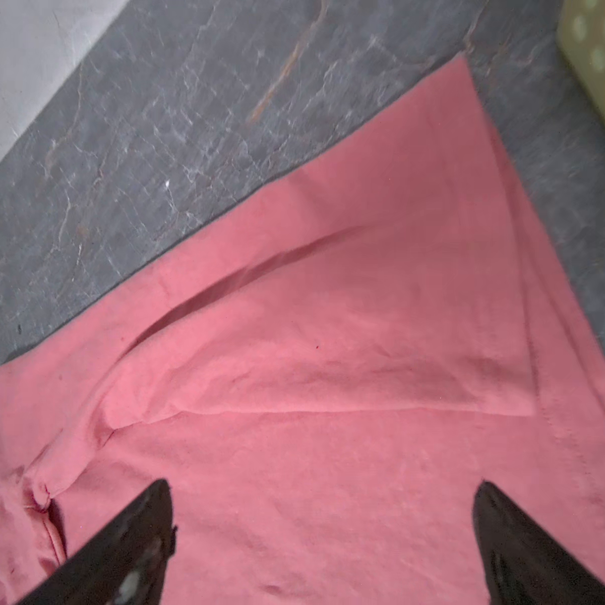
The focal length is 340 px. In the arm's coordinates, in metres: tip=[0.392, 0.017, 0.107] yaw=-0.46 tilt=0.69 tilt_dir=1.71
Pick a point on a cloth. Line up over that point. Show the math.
Cloth: pixel (350, 358)
Going straight down, the gripper lands at: (395, 419)
Gap right in the image ≈ -0.024 m
Gap up in the image ≈ 0.030 m
Image right, in the arm's axes = (cos(yaw), sin(yaw)) = (cos(-0.46), sin(-0.46)) = (0.896, -0.444)
Image up, in the arm's axes = (-sin(yaw), cos(yaw)) = (0.444, 0.896)
Move = gap right × image right + gap up × image up = -0.024 × (0.896, -0.444) + 0.030 × (0.444, 0.896) = (-0.008, 0.038) m
New position = tip + move = (0.392, 0.017) + (-0.008, 0.038) = (0.384, 0.055) m
Length of the move = √((-0.008)² + 0.038²) = 0.039 m
Lined up to begin with (within 0.02 m)? 0.039 ≥ 0.02, so no
